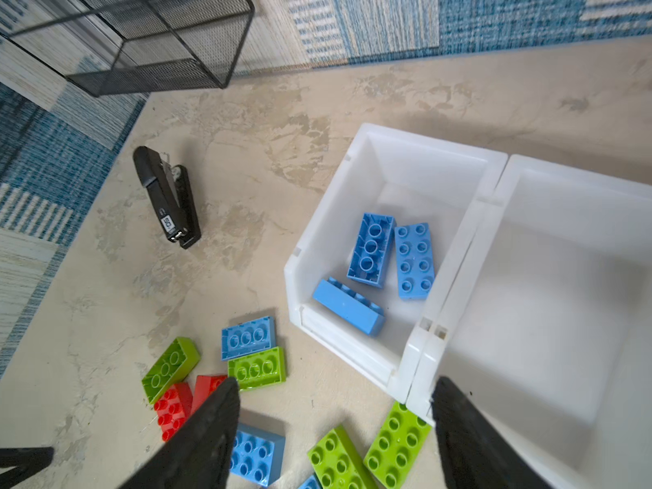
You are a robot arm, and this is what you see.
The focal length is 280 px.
[request] Which horizontal direction in the image must a gripper holding the blue lego near 413,236 go to deliver it to the green lego near 179,359, left or right? Answer in JSON.
[reply] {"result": "left"}
[request] Measuring horizontal pixel position from the image's left edge, is the green lego near 179,359 nearer to that edge than the blue lego near 413,236? Answer in JSON.
[reply] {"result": "yes"}
